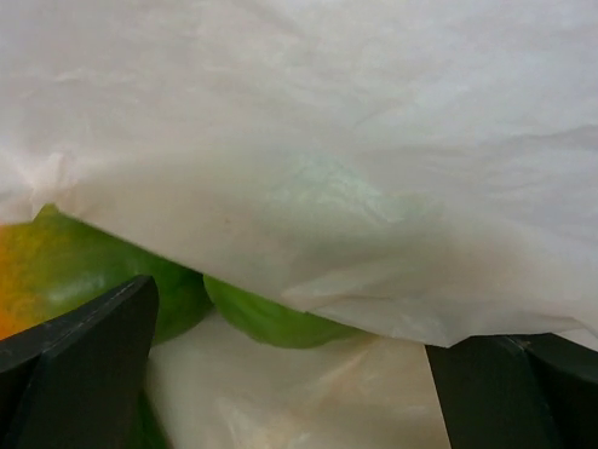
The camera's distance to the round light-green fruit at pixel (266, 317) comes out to 15.6 centimetres.
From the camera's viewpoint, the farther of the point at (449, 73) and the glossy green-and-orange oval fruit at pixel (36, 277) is the point at (449, 73).
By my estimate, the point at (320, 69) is 20.8 centimetres from the camera.
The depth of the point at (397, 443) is 16.6 centimetres.
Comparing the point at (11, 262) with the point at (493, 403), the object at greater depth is the point at (11, 262).
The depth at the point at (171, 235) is 17.7 centimetres.
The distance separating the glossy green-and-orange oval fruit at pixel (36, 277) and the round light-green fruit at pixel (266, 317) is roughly 8.0 centimetres.
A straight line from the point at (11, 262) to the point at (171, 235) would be 5.5 centimetres long.
